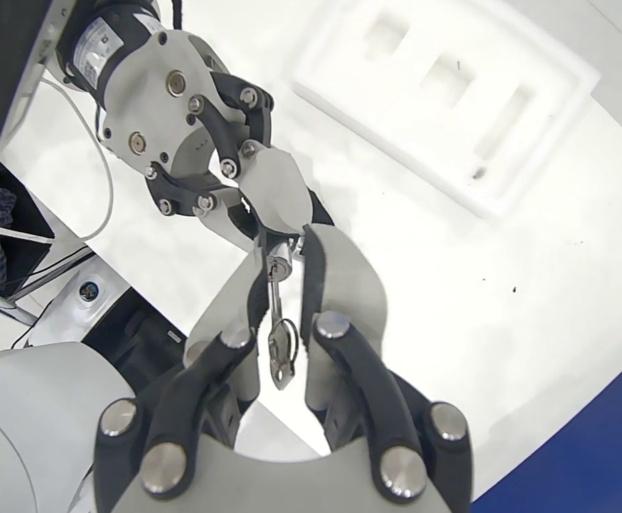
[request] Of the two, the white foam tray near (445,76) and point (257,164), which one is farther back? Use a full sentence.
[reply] In this photo, of the white foam tray near (445,76) and point (257,164), the more distant one is the white foam tray near (445,76).
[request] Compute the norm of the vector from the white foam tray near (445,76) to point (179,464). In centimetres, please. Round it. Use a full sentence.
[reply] In the real scene, the white foam tray near (445,76) and point (179,464) are separated by 44cm, point to point.
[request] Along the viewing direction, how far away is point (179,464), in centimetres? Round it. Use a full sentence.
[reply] The range from the camera to point (179,464) is 6cm.
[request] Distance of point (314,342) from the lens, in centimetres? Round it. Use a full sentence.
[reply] Point (314,342) appears at a camera distance of 9cm.
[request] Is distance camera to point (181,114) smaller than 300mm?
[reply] Yes
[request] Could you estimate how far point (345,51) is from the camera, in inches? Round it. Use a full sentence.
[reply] Along the camera's viewing axis, point (345,51) is 15in out.
